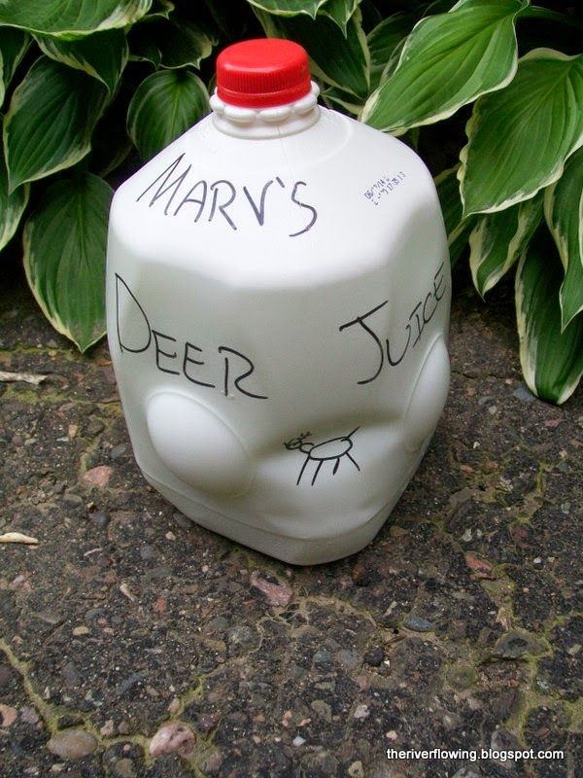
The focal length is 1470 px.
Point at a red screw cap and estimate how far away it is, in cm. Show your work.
Pixel: (262, 73)
Edges: (217, 77), (309, 69)
Size in the image = sqrt((309 - 217)^2 + (77 - 69)^2) = 92 px
Actual size ≈ 3.9 cm
Distance = focal length * actual size / size in the image = 1470 * 3.9 / 92 = 62.3 cm
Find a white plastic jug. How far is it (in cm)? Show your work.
Pixel: (278, 315)
Edges: (266, 39), (293, 560)
Size in the image = sqrt((293 - 266)^2 + (560 - 39)^2) = 522 px
Actual size ≈ 22.6 cm
Distance = focal length * actual size / size in the image = 1470 * 22.6 / 522 = 63.6 cm
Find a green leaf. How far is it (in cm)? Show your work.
Pixel: (70, 257)
Edges: (70, 179), (82, 350)
Size in the image = sqrt((82 - 70)^2 + (350 - 179)^2) = 171 px
Actual size ≈ 10.3 cm
Distance = focal length * actual size / size in the image = 1470 * 10.3 / 171 = 88.5 cm
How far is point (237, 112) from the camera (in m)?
0.62
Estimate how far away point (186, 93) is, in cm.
87.1
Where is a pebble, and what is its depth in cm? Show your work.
Pixel: (517, 645)
Edges: (494, 648), (543, 643)
Size in the image = sqrt((543 - 494)^2 + (648 - 643)^2) = 49 px
Actual size ≈ 2.3 cm
Distance = focal length * actual size / size in the image = 1470 * 2.3 / 49 = 69.0 cm
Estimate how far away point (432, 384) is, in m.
0.68
